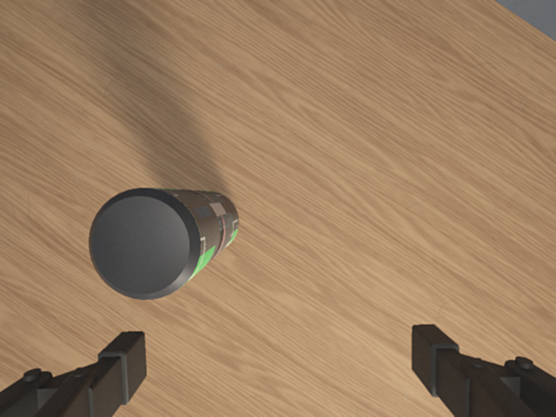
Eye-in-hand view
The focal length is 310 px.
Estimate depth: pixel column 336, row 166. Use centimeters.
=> Approximately 27.1 cm.
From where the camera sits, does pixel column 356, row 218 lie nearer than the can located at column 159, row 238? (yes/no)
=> no
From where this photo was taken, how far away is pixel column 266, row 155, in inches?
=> Estimated at 10.7 in.
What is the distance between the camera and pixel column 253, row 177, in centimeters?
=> It's about 27.3 cm away.
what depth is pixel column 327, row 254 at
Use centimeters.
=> Depth: 27.5 cm.
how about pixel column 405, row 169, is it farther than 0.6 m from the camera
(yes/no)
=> no
